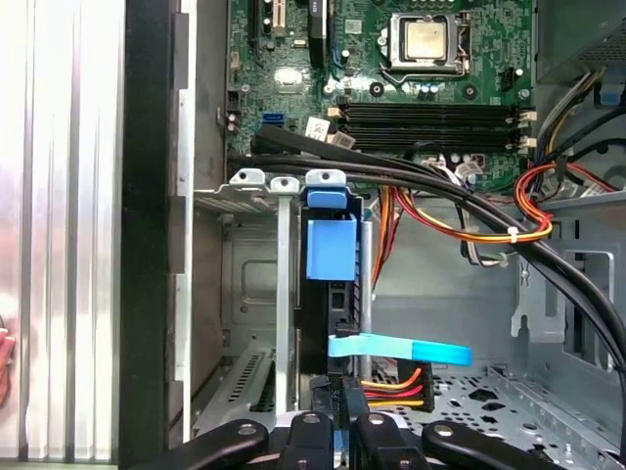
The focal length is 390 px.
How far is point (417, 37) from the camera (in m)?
0.307
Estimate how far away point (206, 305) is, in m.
0.272
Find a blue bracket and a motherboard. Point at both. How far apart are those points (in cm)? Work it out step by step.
Blue bracket: at (366, 343), depth ≈ 16.2 cm
Motherboard: at (387, 75), depth ≈ 30.9 cm
Gap across the image ≈ 17.9 cm
Depth gap = 30.9 - 16.2 = 14.7 cm
Distance = √(gap across the image² + depth gap²) = √(17.9² + 14.7²) = 23.2 cm
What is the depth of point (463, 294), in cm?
32.7
